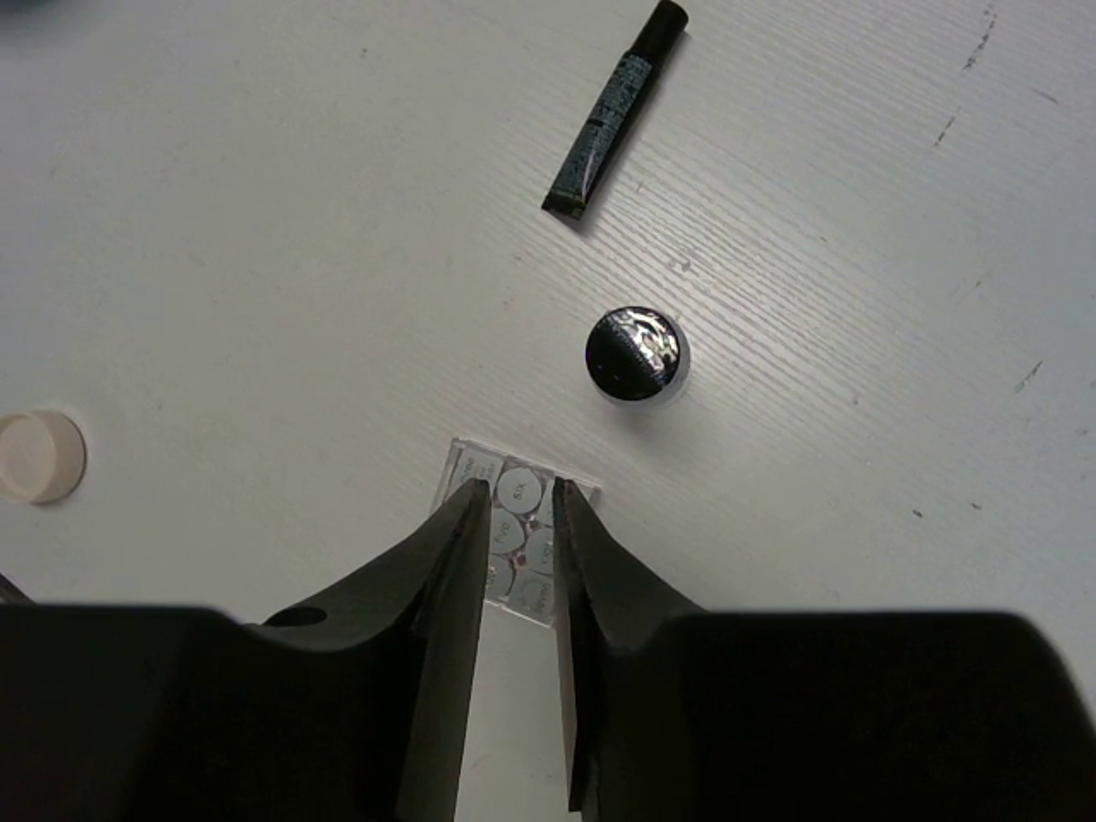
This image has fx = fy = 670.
Let me know whether the small black-capped bottle @ 637,350 exceeds 4.5 cm in width.
no
Give the 3D distance separating the black tube @ 625,93 and the small black-capped bottle @ 637,350. No need to be exact. Reply in plain English.
Somewhere around 14 cm.
